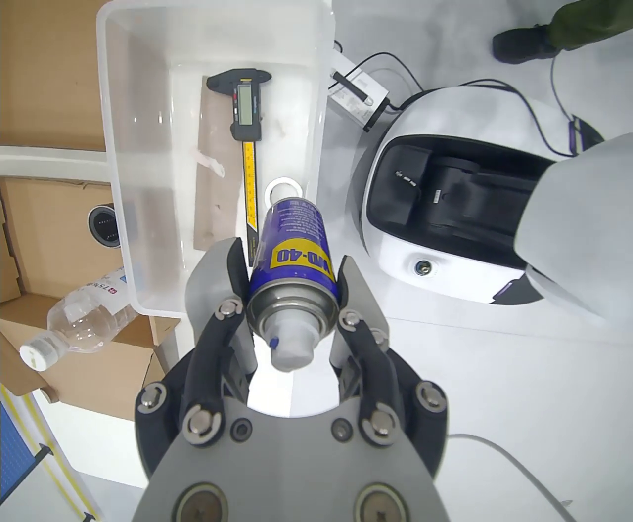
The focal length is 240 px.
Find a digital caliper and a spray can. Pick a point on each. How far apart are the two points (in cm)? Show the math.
Digital caliper: at (245, 106), depth ≈ 26.1 cm
Spray can: at (291, 222), depth ≈ 14.3 cm
Difference across the image ≈ 16.2 cm
Depth difference = 26.1 − 14.3 = 11.8 cm
Straight-line distance = √(difference across the image² + depth difference²) = √(16.2² + 11.8²) = 20.0 cm
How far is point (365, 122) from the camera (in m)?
0.876
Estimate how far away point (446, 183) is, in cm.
71.6
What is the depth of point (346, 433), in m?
0.060
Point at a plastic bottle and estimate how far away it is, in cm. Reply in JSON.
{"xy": [74, 326], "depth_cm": 21.5}
